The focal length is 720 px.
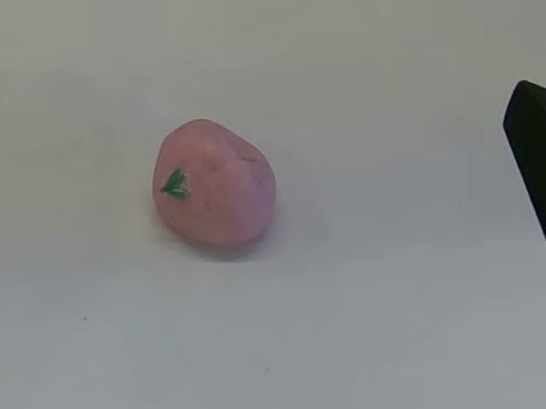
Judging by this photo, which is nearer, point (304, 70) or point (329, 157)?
point (329, 157)

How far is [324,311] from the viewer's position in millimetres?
312

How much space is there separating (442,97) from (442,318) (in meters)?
0.16

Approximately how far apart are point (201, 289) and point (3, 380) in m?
0.09

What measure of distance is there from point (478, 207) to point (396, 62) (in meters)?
0.12

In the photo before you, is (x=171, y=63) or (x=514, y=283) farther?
(x=171, y=63)

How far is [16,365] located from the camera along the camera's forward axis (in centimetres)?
27.9

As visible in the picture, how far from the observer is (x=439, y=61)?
0.46 metres

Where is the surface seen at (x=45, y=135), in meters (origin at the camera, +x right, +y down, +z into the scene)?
(-0.125, -0.038, 0.379)

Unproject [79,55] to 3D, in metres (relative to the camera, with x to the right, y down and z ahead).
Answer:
(-0.123, -0.095, 0.437)

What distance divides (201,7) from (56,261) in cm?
24.2

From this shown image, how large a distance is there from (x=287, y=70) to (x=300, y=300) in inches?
6.85

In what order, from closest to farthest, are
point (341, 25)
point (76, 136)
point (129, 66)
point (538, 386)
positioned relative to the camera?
point (538, 386) → point (76, 136) → point (129, 66) → point (341, 25)

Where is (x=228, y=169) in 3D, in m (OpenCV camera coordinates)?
(-0.020, -0.015, 0.308)

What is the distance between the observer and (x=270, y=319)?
1.006 feet

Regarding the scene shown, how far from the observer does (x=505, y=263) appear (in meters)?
0.34

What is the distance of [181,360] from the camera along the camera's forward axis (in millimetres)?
289

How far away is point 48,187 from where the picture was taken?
35.1 cm

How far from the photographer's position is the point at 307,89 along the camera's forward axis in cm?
42.6

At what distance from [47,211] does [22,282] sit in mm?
44

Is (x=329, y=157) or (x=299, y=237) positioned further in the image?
(x=329, y=157)

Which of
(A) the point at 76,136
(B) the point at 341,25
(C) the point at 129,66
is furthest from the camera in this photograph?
(B) the point at 341,25

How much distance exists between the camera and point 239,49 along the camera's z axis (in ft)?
1.49
